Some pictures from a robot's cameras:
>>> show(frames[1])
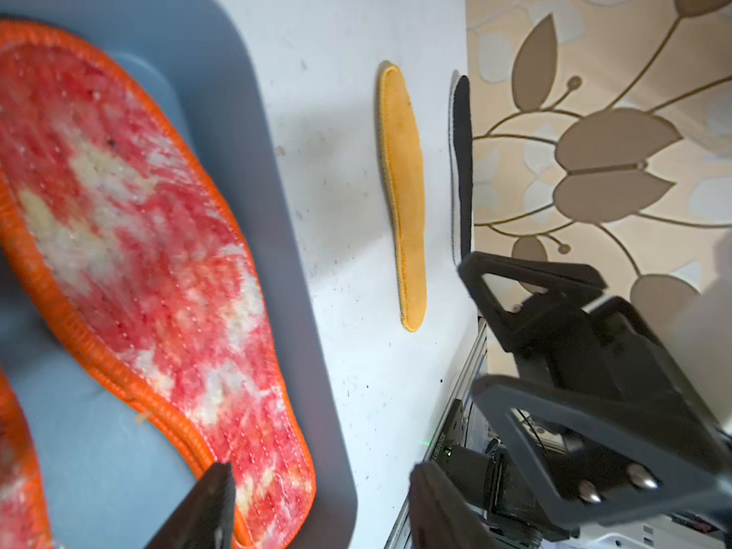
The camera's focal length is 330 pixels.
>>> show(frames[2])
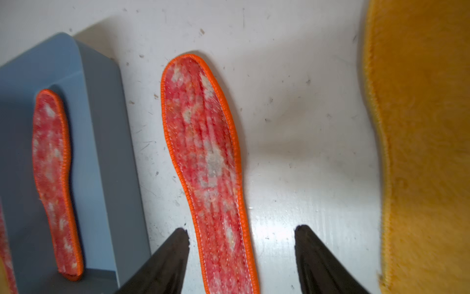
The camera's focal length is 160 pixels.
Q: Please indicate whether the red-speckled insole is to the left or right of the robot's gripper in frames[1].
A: Left.
